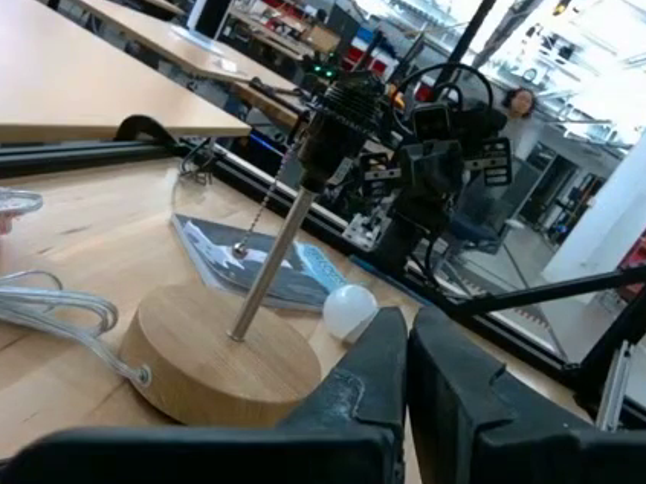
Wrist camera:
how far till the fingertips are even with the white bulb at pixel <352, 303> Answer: 36.6cm.
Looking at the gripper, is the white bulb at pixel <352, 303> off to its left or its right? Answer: Left.
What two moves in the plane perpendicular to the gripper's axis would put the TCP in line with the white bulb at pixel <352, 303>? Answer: 2.4cm to the left / 17.6cm down.
